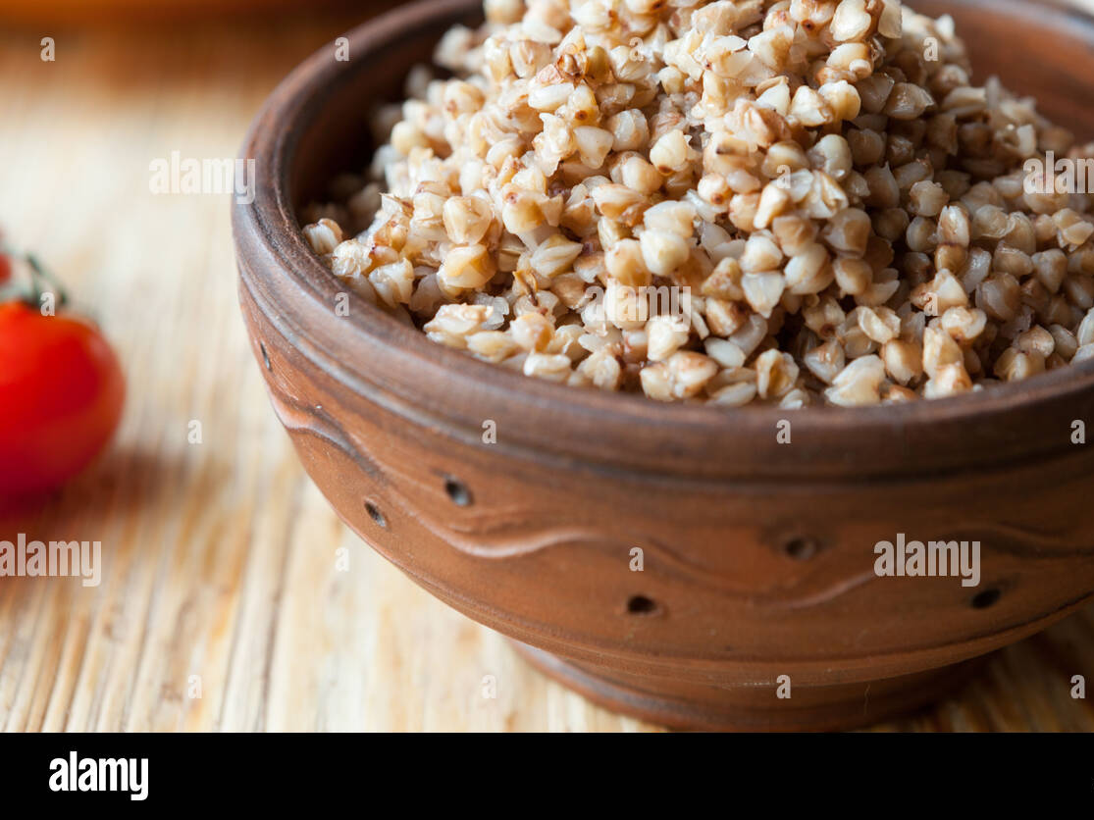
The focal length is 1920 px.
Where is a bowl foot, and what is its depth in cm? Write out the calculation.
Position in the image: (752, 696)
Endpoints: (514, 646), (958, 685)
Size in pixels = sqrt((958 - 514)**2 + (685 - 646)**2) = 446 px
Physical size ~ 5.7 cm
Depth = focal length * physical size / size in pixels = 1920 * 5.7 / 446 = 24.5 cm
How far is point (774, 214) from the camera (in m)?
0.214
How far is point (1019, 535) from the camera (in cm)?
20.8
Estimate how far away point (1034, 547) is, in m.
0.210
